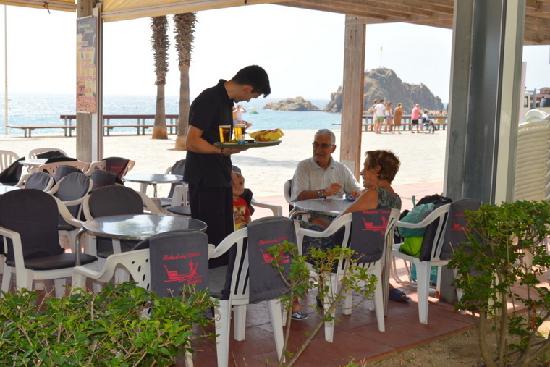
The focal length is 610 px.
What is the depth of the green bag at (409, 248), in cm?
412.1
